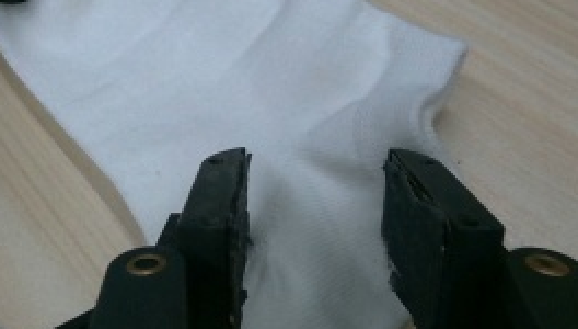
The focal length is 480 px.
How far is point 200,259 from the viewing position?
7.0 centimetres

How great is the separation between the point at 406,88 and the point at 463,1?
0.06 meters

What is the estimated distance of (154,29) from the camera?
0.469 ft

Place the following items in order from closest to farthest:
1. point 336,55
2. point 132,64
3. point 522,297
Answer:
point 522,297 → point 336,55 → point 132,64

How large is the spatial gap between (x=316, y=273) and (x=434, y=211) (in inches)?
1.18

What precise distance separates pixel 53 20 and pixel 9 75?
0.075 feet

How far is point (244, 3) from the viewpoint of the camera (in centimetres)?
13.9

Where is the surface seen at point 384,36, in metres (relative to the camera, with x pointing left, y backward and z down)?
(-0.023, -0.114, -0.031)

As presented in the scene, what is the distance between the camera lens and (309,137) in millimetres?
107

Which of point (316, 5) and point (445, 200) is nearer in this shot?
point (445, 200)

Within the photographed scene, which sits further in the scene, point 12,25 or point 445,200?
point 12,25

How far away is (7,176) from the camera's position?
13.5 cm

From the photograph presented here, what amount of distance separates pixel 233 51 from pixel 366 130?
5.0 centimetres

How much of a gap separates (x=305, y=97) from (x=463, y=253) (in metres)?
0.06

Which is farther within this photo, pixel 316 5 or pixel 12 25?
pixel 12 25

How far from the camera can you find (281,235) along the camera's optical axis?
98mm

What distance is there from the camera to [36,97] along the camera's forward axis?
14.6 cm

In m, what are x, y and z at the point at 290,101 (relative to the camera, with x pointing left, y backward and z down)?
(0.000, -0.116, -0.015)

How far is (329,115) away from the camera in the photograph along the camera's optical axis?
0.357ft

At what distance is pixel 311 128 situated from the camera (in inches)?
4.27

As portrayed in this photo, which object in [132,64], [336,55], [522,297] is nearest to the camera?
[522,297]

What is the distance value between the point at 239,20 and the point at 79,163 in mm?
61

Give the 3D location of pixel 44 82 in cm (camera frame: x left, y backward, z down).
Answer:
(7.6, -14.5, -2.6)
